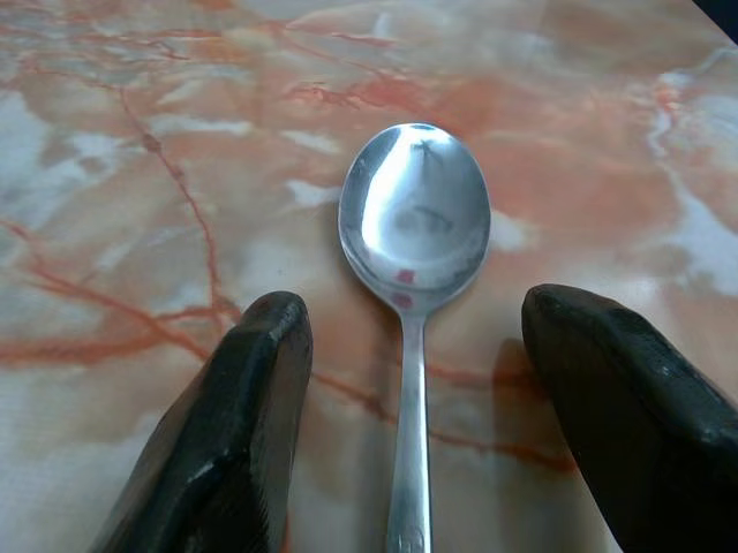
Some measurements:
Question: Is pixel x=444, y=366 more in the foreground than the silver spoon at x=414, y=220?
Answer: Yes.

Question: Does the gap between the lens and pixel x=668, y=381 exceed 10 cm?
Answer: No.

